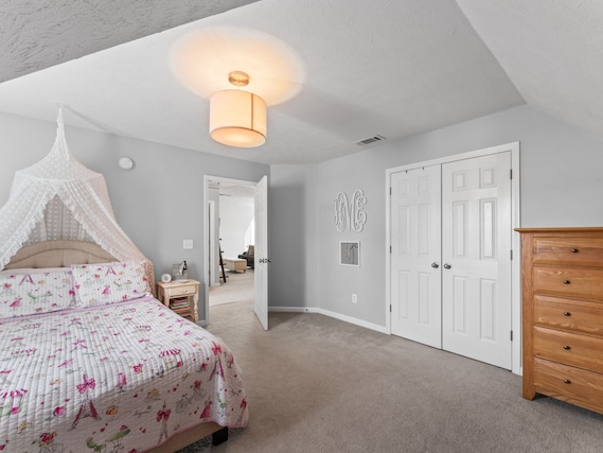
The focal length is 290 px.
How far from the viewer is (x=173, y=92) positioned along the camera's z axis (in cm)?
242

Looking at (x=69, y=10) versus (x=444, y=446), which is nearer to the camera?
(x=69, y=10)

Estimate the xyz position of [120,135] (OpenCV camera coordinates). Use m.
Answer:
(-2.18, -1.09, 3.45)

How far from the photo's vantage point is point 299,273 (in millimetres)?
4902

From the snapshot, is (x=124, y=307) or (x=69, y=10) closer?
(x=69, y=10)

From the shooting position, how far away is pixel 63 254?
9.73 ft

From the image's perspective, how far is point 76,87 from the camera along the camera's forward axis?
2346 mm

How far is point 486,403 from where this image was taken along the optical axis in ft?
7.36

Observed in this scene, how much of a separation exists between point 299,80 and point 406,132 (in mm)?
1722

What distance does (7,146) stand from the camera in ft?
9.27

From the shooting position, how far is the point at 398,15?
1564 millimetres

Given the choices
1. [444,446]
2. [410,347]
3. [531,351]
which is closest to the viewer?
[444,446]

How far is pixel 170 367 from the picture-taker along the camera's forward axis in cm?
162

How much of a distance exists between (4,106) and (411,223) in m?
4.37

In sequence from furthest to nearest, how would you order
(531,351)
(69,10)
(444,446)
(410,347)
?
(410,347), (531,351), (444,446), (69,10)

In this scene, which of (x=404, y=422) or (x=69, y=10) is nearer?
(x=69, y=10)

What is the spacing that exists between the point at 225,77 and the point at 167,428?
2.30 meters

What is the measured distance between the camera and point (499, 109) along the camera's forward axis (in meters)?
2.80

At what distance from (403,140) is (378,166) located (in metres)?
0.45

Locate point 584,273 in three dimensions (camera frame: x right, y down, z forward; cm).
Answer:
(199, 33, 206)

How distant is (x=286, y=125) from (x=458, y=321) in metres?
2.82

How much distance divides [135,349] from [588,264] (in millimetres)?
3058

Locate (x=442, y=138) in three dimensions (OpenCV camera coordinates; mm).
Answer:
(1588, -992, 3279)
